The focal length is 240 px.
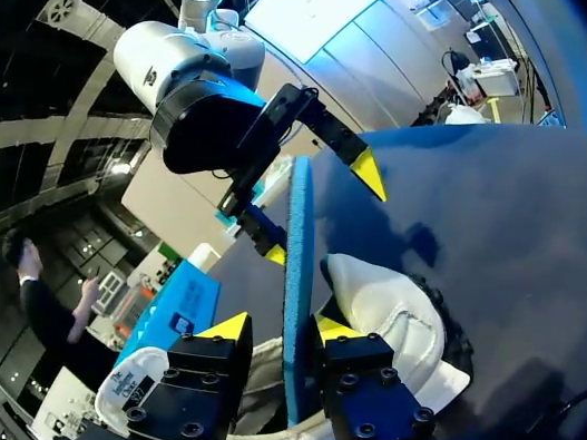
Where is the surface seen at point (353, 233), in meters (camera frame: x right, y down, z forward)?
(0.090, 0.020, 0.345)

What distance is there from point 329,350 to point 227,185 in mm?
2385

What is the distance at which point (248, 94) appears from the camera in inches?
7.24

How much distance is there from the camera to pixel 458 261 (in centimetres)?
17.2

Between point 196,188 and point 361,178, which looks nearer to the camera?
point 361,178

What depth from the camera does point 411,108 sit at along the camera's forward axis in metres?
1.98

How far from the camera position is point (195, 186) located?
90.65 inches

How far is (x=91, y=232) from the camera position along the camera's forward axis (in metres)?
5.61

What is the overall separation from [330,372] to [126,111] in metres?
6.71

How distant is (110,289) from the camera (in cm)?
227.5

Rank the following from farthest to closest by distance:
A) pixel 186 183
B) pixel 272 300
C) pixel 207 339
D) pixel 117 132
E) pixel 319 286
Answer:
pixel 117 132, pixel 186 183, pixel 272 300, pixel 319 286, pixel 207 339

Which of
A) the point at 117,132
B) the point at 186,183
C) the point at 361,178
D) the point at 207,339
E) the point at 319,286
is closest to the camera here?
the point at 207,339

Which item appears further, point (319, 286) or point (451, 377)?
point (319, 286)

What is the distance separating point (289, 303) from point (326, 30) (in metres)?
1.92

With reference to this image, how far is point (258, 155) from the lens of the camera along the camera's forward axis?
0.630 ft

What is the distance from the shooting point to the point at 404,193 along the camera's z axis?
1.011ft

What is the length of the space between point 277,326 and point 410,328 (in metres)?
0.26

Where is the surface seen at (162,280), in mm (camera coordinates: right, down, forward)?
(-3780, 1733, 5888)

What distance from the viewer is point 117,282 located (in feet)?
7.85

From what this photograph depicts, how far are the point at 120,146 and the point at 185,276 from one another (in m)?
7.02

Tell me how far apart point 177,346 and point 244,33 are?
1.243 feet

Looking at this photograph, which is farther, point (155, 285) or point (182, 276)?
point (155, 285)

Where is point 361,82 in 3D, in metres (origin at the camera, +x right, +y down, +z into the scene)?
(0.626, -1.235, 1.808)
